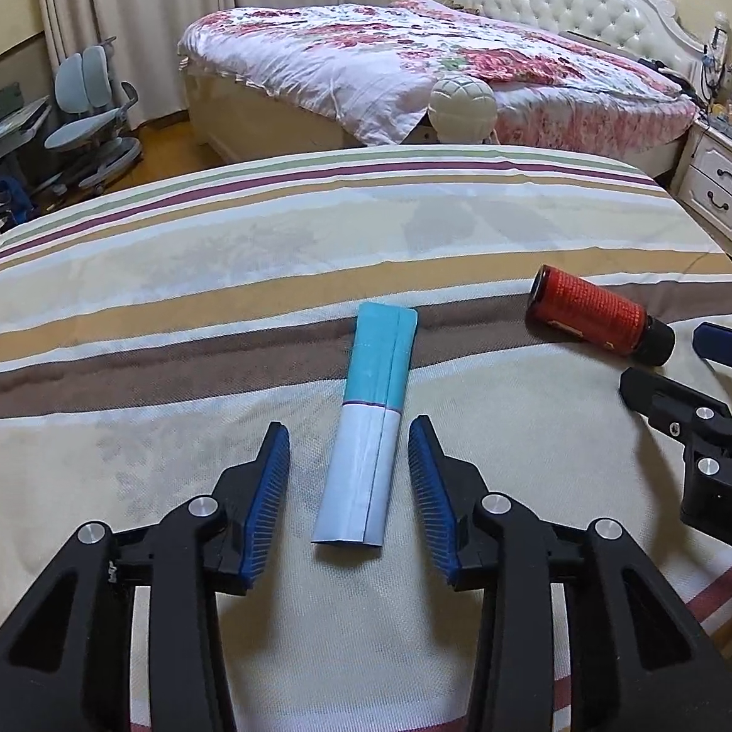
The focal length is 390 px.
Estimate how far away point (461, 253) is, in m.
0.181
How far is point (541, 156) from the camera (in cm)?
26.3
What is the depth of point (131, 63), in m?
1.684
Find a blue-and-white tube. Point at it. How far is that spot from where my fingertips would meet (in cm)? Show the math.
Where the fingertips would meet: at (347, 437), depth ~ 13.1 cm
Blue-and-white tube: at (368, 427), depth ~ 11.8 cm
Forward = object depth - fingertip depth = 11.8 - 13.1 = -1.3 cm
Right of the fingertips ~ 0.6 cm
Down from the fingertips ~ -0.7 cm
Total distance = sqrt(forward**2 + right**2 + down**2) = sqrt((-1.3)**2 + 0.6**2 + (-0.7)**2) = 1.6 cm
